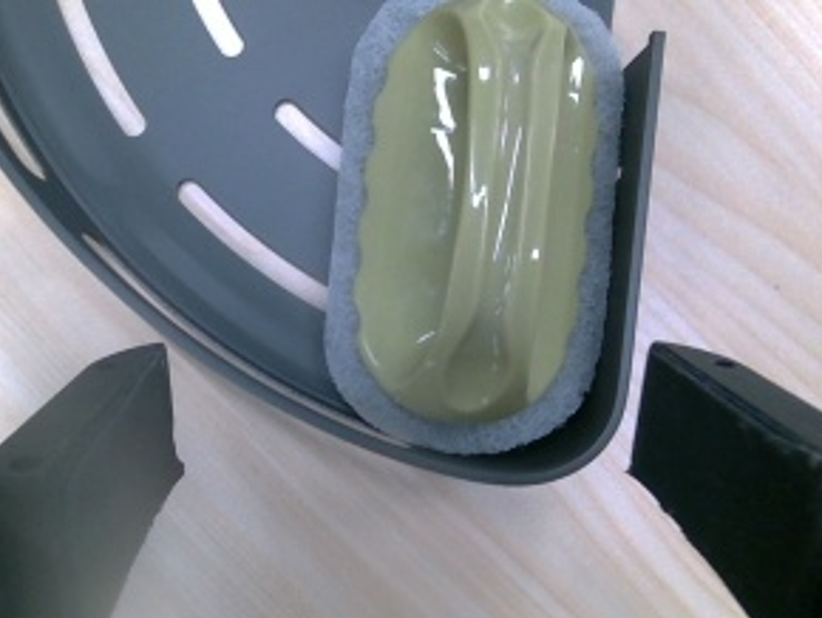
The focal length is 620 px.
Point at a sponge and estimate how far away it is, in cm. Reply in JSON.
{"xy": [432, 403], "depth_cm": 15.8}
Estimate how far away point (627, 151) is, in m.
0.169
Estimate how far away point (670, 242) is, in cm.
19.9
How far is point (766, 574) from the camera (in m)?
0.073
